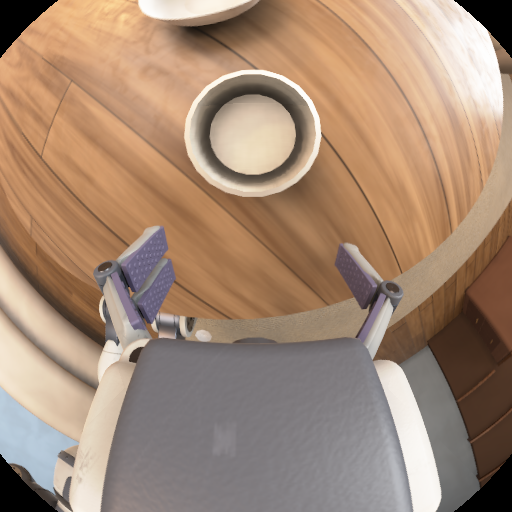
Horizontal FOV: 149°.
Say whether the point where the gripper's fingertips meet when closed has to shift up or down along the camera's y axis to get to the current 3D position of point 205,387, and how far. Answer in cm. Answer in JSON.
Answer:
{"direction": "down", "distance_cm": 1.5}

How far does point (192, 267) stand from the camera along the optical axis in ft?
0.87

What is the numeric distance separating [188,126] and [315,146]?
0.255 ft

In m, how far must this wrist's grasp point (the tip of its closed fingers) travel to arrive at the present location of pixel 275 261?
0.13

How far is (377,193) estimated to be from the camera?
209 mm

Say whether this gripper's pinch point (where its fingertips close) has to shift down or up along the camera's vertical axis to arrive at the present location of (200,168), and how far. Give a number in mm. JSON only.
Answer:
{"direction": "up", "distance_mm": 52}

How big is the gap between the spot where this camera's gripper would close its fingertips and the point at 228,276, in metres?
0.15

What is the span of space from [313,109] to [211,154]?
0.09m

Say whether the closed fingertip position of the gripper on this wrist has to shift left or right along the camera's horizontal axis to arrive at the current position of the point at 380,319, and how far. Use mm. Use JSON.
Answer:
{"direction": "right", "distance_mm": 55}

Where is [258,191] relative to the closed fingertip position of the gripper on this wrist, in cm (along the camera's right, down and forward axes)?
(0.3, -3.9, -1.6)

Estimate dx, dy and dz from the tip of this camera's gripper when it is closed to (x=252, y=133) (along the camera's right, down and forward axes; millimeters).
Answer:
(-1, -82, -17)

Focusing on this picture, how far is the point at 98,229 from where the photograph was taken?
22.7 cm

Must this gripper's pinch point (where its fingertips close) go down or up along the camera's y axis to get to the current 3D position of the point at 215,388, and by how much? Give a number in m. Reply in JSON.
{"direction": "down", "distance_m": 0.016}

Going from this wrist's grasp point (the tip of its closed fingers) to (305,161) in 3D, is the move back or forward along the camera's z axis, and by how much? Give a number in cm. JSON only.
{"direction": "back", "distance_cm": 2.2}

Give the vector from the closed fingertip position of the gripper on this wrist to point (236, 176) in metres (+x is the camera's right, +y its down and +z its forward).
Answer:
(-0.015, -0.067, 0.024)

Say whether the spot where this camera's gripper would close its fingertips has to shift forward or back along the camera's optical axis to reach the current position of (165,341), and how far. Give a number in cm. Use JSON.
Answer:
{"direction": "back", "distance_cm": 11.1}

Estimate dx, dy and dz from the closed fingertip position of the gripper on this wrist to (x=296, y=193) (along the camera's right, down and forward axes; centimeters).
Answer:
(4.8, -7.0, 8.0)

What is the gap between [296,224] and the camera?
23.3 centimetres

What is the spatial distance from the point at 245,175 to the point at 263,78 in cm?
9.7

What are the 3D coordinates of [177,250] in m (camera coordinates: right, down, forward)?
(-0.106, -0.007, 0.250)
